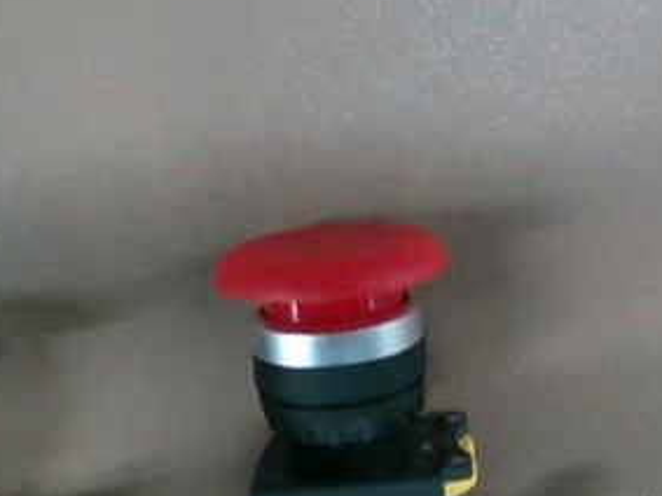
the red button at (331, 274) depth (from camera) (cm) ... 15.1
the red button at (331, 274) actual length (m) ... 0.038
